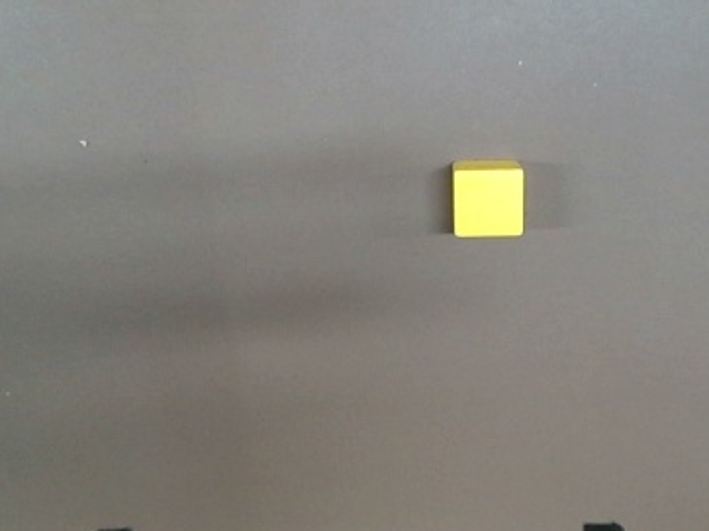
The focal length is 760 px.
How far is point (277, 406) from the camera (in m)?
0.658
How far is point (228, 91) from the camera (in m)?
0.585
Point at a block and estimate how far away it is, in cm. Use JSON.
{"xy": [488, 196], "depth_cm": 55.4}
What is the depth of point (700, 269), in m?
0.606
